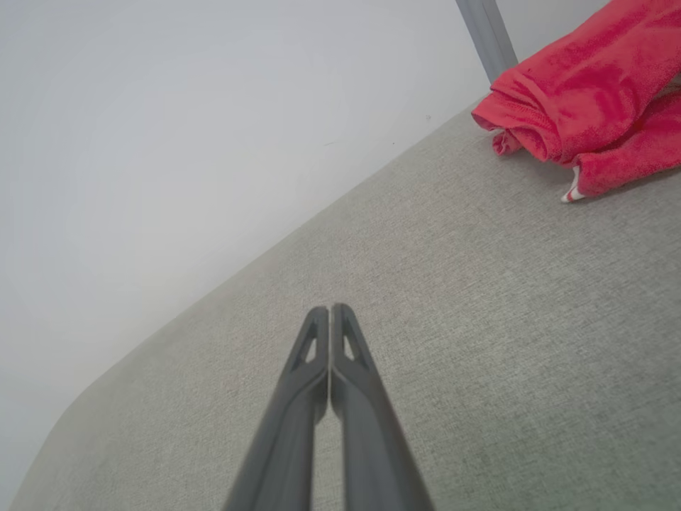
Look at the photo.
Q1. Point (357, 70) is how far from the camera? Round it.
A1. 47 centimeters.

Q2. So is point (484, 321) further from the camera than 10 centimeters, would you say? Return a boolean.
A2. True

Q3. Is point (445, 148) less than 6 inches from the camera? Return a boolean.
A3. False

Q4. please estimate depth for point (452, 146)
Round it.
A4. 34 centimeters.

